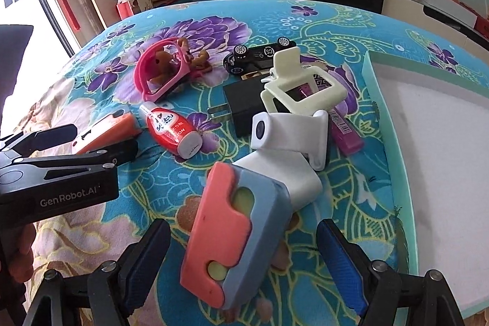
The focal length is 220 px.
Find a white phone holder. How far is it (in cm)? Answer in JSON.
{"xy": [275, 131], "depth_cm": 10.5}
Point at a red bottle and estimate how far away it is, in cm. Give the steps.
Location: (171, 131)
Opposite edges: (159, 144), (179, 114)
Size in pixels = sqrt((179 - 159)**2 + (144 - 114)**2) = 36 px
Physical size ~ 2.7 cm
Depth = focal length * physical size / size in pixels = 220 * 2.7 / 36 = 16.5 cm
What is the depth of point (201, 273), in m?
0.096
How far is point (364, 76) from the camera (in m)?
0.182
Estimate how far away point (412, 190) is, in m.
0.122
